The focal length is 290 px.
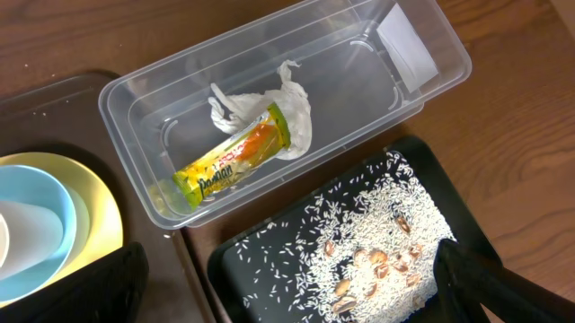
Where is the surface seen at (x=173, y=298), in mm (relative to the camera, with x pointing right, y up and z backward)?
(-117, -146, -306)

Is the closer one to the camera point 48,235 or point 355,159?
point 48,235

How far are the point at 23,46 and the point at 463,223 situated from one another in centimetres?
55.8

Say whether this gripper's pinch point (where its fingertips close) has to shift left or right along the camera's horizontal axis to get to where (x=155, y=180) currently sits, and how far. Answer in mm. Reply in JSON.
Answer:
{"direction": "left", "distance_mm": 110}

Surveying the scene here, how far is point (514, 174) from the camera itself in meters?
0.372

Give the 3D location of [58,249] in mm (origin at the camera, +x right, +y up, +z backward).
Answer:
(-202, -80, -257)

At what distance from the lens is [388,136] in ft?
1.199

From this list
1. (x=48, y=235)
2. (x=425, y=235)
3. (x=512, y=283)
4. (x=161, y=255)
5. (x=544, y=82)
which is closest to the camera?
(x=512, y=283)

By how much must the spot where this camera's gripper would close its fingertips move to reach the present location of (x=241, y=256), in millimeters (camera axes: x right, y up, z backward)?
(-48, -71, -225)

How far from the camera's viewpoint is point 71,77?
1.109ft

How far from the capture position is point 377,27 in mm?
360

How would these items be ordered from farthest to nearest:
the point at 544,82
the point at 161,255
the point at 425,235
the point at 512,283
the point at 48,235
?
the point at 544,82 > the point at 425,235 > the point at 161,255 > the point at 48,235 > the point at 512,283

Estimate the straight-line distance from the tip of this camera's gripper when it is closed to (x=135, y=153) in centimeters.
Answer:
19.3

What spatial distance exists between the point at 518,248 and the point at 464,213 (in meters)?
0.090

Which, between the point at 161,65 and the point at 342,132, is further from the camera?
the point at 342,132

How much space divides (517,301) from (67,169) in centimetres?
36.4

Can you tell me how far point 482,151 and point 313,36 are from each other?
261 millimetres

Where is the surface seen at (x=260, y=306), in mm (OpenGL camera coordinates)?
(-27, -158, -313)

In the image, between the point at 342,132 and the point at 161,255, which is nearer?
the point at 161,255

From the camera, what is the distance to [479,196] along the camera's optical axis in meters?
0.362

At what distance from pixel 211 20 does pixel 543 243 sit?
50.2 centimetres

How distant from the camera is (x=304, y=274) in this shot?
323mm

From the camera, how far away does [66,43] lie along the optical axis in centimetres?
34.6

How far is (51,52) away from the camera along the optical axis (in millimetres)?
343

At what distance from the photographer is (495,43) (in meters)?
0.406

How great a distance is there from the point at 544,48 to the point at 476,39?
0.336 ft

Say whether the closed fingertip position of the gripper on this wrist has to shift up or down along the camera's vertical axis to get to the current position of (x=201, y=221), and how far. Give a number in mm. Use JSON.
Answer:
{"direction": "down", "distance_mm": 32}
